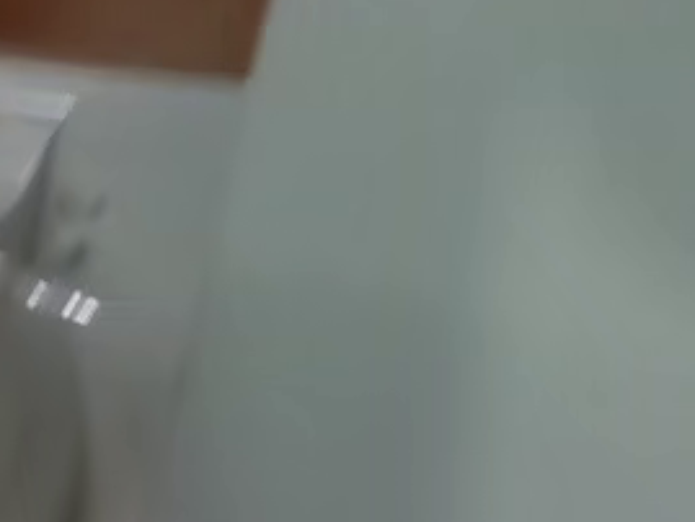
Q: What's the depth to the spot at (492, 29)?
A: 10.6 inches
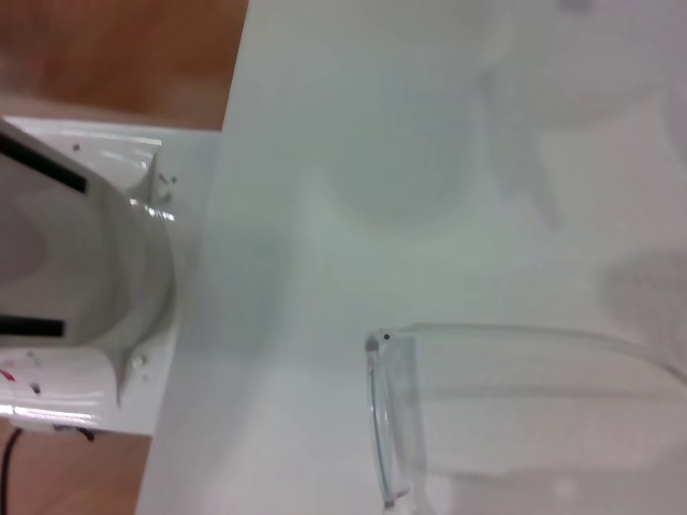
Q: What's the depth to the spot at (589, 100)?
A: 12.6 inches
